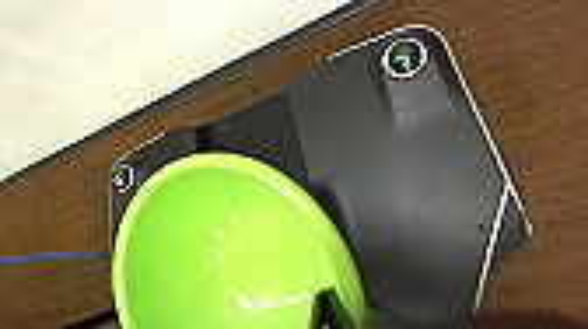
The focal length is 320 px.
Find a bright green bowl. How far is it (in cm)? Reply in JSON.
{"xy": [232, 250], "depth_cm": 17.6}
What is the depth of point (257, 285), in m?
0.168
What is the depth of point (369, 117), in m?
0.440
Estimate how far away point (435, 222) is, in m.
0.377
